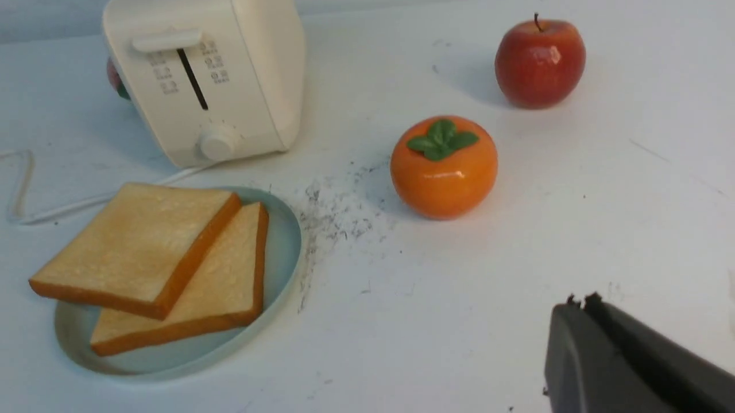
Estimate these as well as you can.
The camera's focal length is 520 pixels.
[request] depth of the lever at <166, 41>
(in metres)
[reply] 0.401 m.
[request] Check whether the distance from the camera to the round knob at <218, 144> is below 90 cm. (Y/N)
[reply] Y.
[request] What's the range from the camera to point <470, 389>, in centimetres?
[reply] 30.0 cm.
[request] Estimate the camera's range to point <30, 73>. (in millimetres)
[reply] 824 mm.
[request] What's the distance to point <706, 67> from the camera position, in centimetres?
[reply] 49.7 cm.
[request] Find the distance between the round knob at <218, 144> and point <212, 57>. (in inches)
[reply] 2.9 in.
